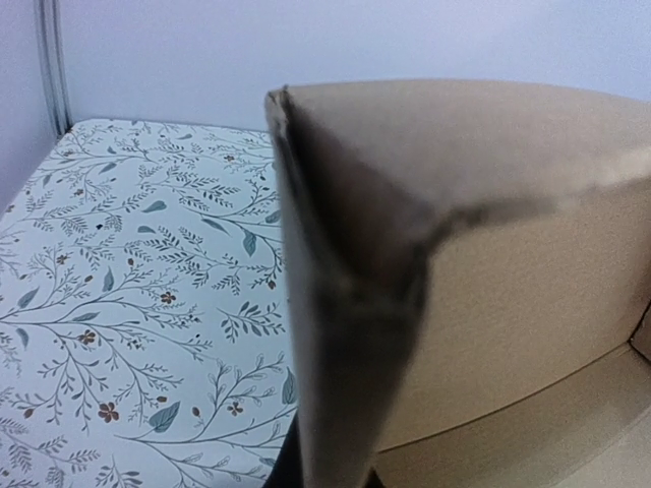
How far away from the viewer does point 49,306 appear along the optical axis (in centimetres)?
26.8

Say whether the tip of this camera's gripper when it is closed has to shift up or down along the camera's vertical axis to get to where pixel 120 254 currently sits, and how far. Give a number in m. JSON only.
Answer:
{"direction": "up", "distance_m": 0.035}

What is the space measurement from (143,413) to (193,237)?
0.201 m

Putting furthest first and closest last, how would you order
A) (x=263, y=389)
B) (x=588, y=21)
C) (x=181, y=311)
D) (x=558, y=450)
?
(x=588, y=21) → (x=181, y=311) → (x=263, y=389) → (x=558, y=450)

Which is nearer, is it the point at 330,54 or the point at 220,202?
the point at 220,202

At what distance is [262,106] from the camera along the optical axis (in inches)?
20.73

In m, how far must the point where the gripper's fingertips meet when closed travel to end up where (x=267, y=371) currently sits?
0.214

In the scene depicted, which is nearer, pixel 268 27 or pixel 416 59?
pixel 268 27

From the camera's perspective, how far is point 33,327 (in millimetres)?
248

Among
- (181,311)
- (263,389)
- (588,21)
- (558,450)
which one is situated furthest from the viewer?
(588,21)

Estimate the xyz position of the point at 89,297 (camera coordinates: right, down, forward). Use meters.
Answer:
(-0.232, 0.058, 0.289)

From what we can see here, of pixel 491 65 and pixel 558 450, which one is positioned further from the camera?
pixel 491 65

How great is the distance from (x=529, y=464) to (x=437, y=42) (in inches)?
21.08

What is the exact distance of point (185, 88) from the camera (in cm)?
49.0

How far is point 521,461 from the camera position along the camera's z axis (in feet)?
0.508

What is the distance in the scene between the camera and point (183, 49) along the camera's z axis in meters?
0.443

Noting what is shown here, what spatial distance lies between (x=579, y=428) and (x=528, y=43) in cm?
55.8

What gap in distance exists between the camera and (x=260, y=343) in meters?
0.308

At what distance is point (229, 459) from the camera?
0.752 feet

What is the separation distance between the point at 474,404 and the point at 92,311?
0.329m

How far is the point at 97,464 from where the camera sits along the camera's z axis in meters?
0.193

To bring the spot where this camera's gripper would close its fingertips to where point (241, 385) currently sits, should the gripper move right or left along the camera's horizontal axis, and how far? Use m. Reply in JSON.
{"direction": "left", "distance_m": 0.070}

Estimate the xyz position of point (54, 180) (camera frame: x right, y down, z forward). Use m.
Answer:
(-0.373, -0.081, 0.380)

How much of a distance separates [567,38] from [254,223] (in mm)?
601

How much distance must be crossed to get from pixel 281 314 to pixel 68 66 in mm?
535

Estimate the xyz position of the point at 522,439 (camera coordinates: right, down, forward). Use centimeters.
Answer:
(12.3, 12.4, 16.5)

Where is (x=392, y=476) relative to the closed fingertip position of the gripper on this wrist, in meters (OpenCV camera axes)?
(0.037, 0.074, 0.061)
